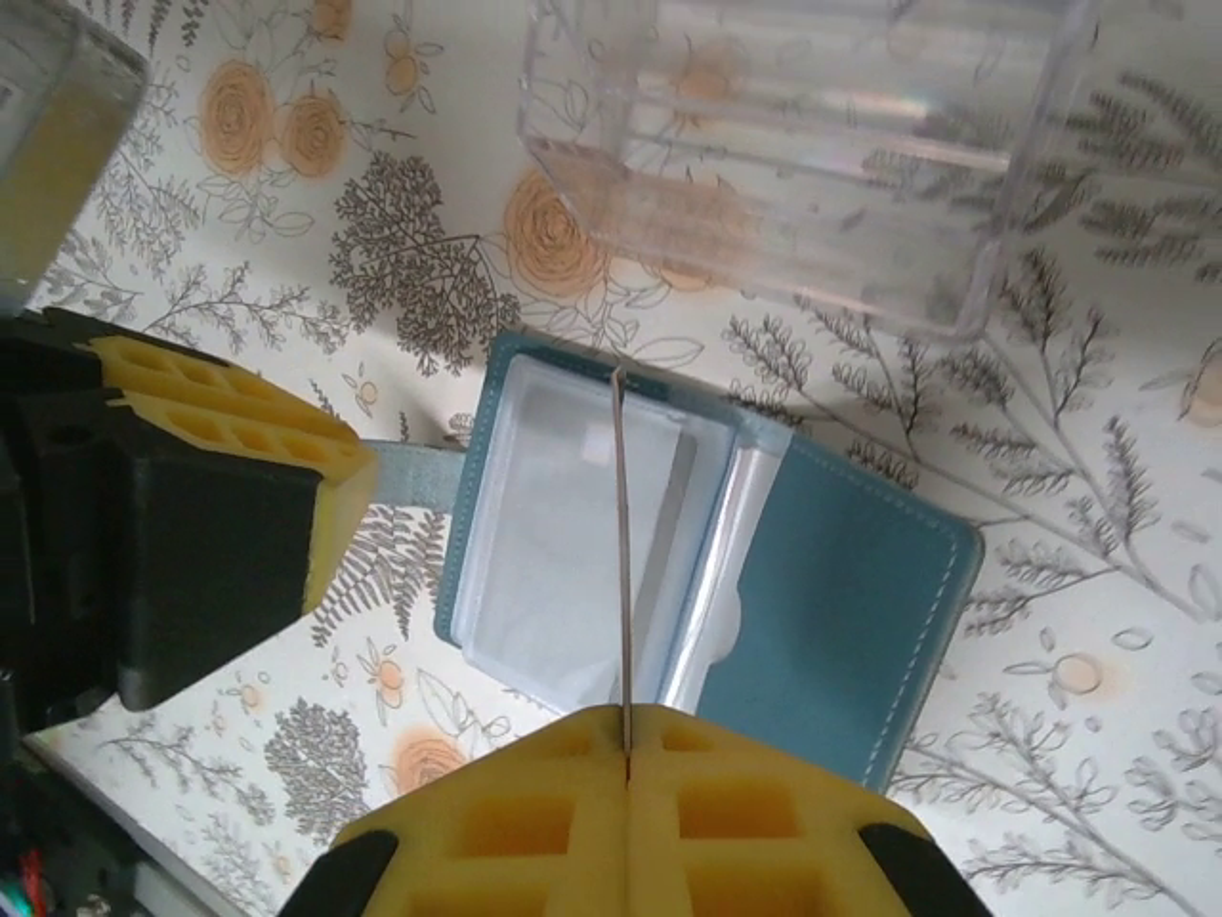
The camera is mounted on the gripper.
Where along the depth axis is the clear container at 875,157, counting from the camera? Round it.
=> about 0.17 meters
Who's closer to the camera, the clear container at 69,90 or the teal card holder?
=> the clear container
